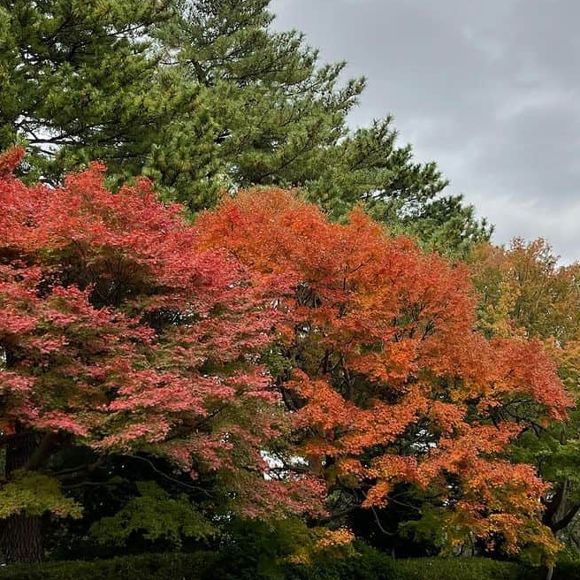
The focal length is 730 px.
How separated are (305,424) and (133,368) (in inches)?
135

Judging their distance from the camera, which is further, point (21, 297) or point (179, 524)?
point (179, 524)

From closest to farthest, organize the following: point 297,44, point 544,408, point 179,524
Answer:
point 179,524 → point 544,408 → point 297,44

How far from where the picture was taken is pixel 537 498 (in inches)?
417

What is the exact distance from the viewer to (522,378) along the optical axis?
10925 millimetres

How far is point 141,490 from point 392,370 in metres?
3.67

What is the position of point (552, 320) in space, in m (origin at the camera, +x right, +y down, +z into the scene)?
(6.61, 0.77, 18.23)

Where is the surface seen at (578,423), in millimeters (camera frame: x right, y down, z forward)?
(5613, 2602, 13998)

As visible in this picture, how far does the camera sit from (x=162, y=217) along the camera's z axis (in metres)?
8.24

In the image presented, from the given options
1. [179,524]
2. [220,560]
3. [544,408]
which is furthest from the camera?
[544,408]

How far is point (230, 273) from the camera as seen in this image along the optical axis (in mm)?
8364

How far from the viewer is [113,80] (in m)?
13.5

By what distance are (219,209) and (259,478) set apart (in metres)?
4.21

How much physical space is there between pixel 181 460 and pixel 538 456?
8268mm

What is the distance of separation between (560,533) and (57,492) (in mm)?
13604

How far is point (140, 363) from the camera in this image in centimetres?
706

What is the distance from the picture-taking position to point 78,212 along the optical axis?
7715 mm

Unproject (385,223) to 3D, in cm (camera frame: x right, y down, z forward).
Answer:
(271, -188, 2064)

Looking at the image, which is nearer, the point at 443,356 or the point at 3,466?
the point at 443,356

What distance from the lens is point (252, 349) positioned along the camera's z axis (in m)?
8.64

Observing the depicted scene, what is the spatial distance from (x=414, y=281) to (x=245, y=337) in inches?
137

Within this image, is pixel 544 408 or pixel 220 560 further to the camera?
pixel 544 408

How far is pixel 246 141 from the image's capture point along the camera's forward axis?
62.5 ft
